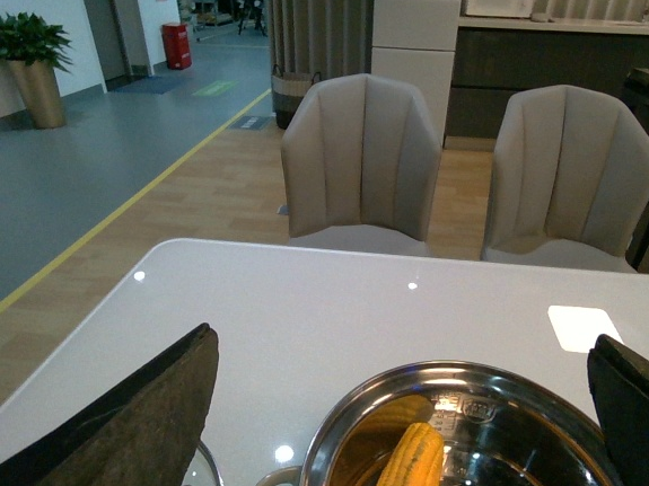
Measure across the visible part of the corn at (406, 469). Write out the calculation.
Actual size ≈ 4.2 cm
Edges: (386, 466), (441, 475)
Apparent size = √((441 - 386)² + (475 - 466)²) = 56 px
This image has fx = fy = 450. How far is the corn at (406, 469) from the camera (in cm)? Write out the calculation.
Distance = focal length × actual size / apparent size = 450 × 4.2 / 56 = 33.8 cm
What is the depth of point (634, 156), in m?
1.199
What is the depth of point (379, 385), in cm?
36.9
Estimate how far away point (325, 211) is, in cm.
146.9
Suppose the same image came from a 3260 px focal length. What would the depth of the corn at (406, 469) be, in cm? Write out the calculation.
Distance = focal length × actual size / apparent size = 3260 × 4.2 / 56 = 244.5 cm
